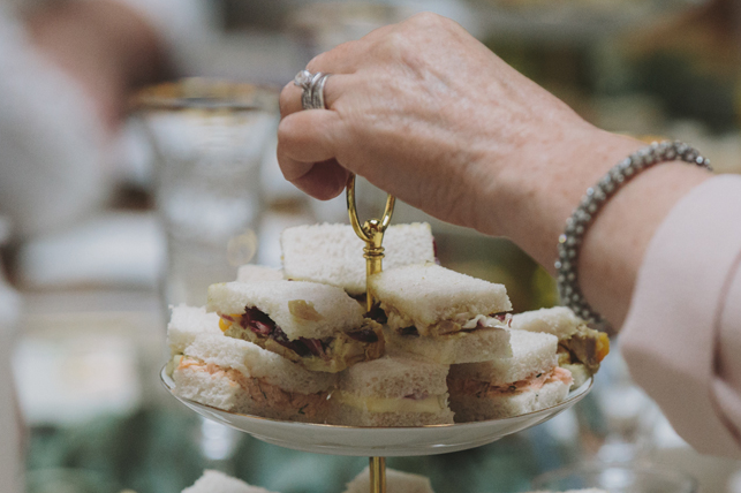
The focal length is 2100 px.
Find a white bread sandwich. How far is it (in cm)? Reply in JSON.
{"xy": [299, 321], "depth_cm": 79.3}
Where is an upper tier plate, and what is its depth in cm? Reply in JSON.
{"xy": [377, 434], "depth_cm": 77.1}
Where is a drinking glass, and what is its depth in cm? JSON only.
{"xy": [206, 176], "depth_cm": 124.8}
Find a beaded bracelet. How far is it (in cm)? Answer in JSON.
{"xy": [591, 210], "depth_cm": 79.3}
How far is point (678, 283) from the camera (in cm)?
77.3
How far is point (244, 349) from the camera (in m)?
0.790
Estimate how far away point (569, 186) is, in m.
0.797
